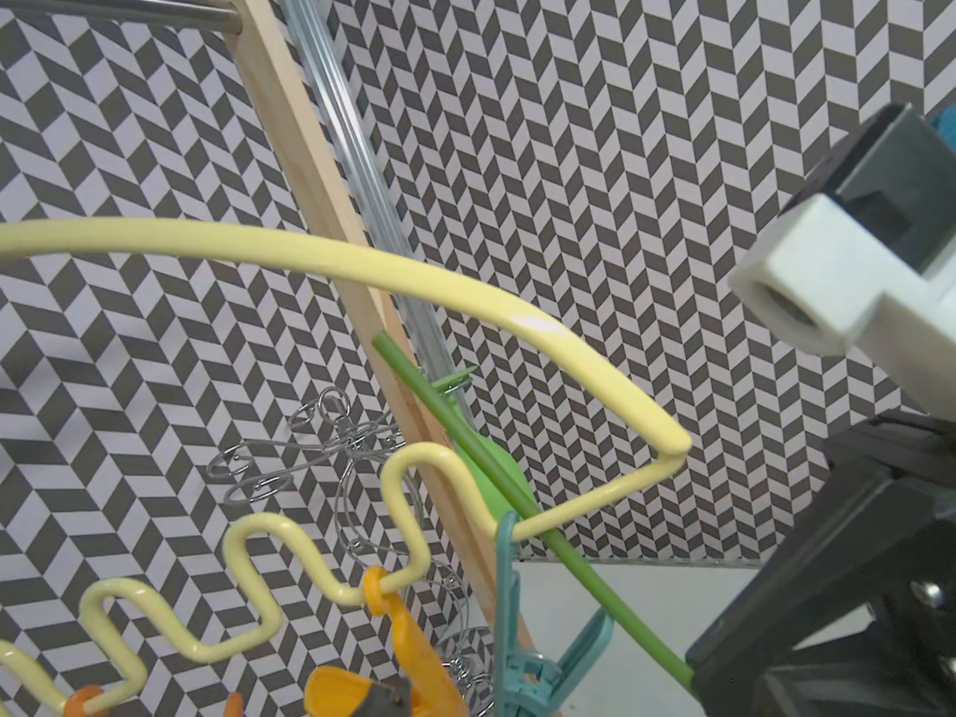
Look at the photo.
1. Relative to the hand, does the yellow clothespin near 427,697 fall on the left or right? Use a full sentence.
In the photo, the yellow clothespin near 427,697 is found to the left of the gripper.
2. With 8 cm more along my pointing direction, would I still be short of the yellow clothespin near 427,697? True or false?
false
